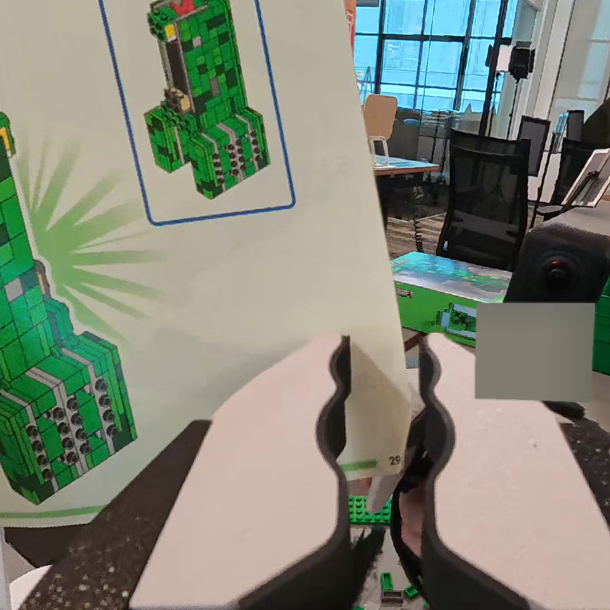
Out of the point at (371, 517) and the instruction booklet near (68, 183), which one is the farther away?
The point at (371, 517)
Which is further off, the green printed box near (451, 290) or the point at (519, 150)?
The point at (519, 150)
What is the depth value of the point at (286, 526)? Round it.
Roughly 0.07 m
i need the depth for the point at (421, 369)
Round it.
Roughly 0.12 m
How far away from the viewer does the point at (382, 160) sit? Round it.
Roughly 3.24 m
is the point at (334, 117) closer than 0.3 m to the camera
Yes
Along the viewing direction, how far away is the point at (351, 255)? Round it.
Roughly 0.14 m
